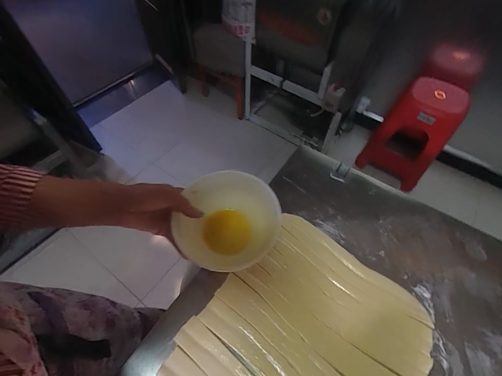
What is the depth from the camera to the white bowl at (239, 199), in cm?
36.3
